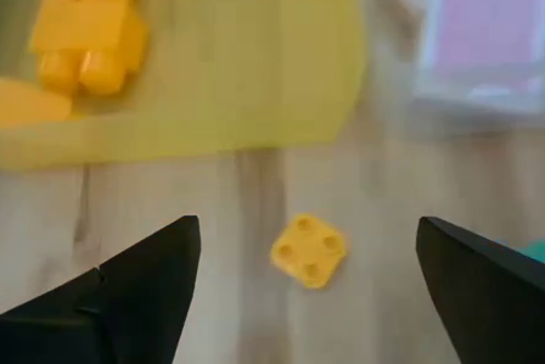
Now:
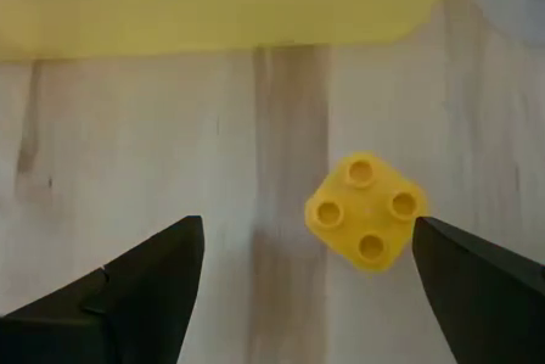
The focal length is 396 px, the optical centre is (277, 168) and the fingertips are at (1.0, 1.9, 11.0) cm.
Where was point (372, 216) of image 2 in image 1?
[312, 251]
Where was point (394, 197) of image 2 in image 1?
[324, 239]
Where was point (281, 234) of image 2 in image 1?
[256, 270]
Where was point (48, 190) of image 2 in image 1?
[97, 253]
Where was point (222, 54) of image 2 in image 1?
[213, 154]
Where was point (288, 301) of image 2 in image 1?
[263, 314]
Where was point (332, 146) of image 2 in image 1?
[289, 211]
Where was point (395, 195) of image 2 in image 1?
[325, 238]
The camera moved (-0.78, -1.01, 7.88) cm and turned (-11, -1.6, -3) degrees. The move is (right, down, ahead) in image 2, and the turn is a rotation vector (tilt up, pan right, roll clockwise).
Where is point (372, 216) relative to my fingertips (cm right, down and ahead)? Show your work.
Same point in image 1: (312, 251)
Lens distortion: small
Corrected for the turn = (312, 251) rotated by (11, 1.6, 3) degrees = (320, 176)
Parallax in x = 320 - 372 = -52 px
Pixels from centre = 320 - 277 = 43 px
Depth = (focal length * move right - pixels from centre * move ahead) / parallax = (396 * (-0.78) - 43 * 7.88) / (-52) = (-308.88 - 338.84) / (-52) = -647.72 / (-52) = 12.5 cm
Right of the camera = (x - centre x) * depth / focal length = (372 - 277) * 12.5 / 396 = 3.0 cm
Down from the camera = (y - centre y) * depth / focal length = (216 - 168) * 12.5 / 396 = 1.5 cm
Offset = (right, down, depth) - fingertips = (3.0, 1.5, 12.5) - (1.0, 1.9, 11.0) = (2.0, -0.4, 1.5) cm
Between the fingers? no
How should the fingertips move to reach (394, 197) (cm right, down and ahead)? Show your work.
Same point in image 1: (324, 239)
Lens distortion: small
Corrected for the turn = (324, 239) rotated by (11, 1.6, 3) degrees = (333, 165)
Parallax in x = 333 - 394 = -61 px
Pixels from centre = 333 - 277 = 56 px
Depth = (focal length * move right - pixels from centre * move ahead) / parallax = (396 * (-0.78) - 56 * 7.88) / (-61) = (-308.88 - 441.28) / (-61) = -750.16 / (-61) = 12.3 cm
Right of the camera = (x - centre x) * depth / focal length = (394 - 277) * 12.3 / 396 = 3.6 cm
Down from the camera = (y - centre y) * depth / focal length = (197 - 168) * 12.3 / 396 = 0.9 cm
Offset = (right, down, depth) - fingertips = (3.6, 0.9, 12.3) - (1.0, 1.9, 11.0) = (2.6, -1.0, 1.3) cm
Between the fingers? no
